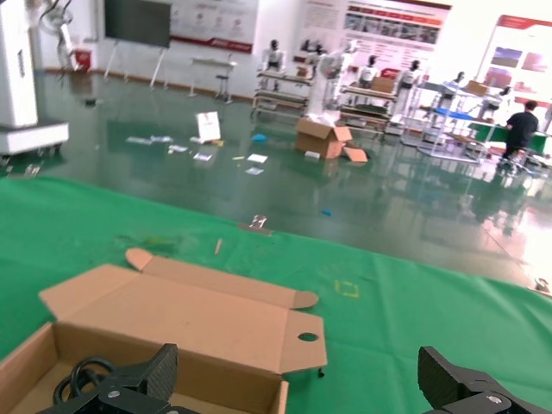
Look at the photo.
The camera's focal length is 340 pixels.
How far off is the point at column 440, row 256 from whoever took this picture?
104.5 inches or so.
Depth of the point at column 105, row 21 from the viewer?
It's 236.8 inches away.
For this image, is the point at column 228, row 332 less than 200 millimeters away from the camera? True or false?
False.
